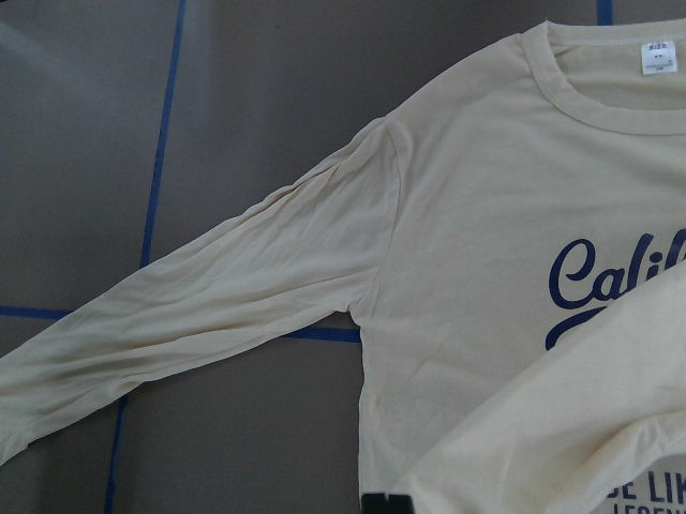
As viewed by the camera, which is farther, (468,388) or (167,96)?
(167,96)

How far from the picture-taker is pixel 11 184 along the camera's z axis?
566 millimetres

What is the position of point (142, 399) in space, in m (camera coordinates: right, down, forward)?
(-0.181, 0.130, 0.444)

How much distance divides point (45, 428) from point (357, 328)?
326mm

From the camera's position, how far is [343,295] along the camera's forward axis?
0.391 meters

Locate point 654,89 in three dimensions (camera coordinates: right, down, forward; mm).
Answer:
(213, -114, 339)

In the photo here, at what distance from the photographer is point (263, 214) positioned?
1.419 feet

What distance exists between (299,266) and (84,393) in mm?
243

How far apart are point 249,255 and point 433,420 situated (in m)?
0.202

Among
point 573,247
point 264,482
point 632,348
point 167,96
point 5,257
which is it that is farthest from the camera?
point 5,257

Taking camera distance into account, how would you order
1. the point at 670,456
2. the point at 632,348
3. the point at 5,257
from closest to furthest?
the point at 632,348 → the point at 670,456 → the point at 5,257

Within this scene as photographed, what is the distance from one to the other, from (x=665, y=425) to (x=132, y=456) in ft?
1.333

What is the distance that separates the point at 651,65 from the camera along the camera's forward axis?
13.46 inches

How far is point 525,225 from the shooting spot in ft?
1.151

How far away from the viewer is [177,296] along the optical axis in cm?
44.6

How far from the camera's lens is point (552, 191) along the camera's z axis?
0.350 m

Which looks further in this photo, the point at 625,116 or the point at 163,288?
the point at 163,288

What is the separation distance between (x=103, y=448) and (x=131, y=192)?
9.57 inches

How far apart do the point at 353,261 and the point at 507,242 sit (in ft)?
0.386

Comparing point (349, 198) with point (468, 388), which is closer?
point (468, 388)

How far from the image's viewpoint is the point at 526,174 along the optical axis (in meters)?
0.359

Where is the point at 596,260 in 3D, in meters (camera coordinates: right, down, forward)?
(0.168, 0.004, 0.330)

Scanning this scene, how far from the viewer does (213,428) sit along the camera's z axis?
41.1 centimetres
